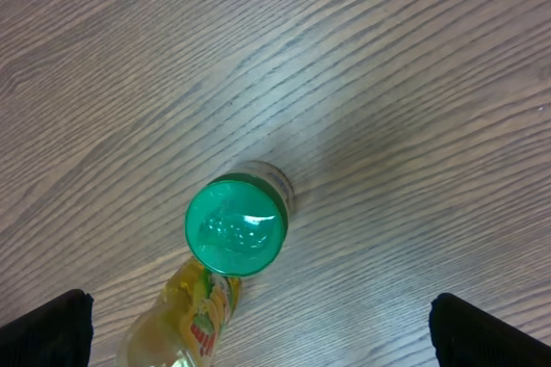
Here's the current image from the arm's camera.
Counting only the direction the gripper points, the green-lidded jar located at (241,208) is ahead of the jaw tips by 11 cm.
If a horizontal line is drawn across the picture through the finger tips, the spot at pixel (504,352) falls below it.
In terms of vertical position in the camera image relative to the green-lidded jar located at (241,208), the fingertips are further down.
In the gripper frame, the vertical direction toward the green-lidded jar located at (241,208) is down.
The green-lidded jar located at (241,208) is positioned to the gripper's left.
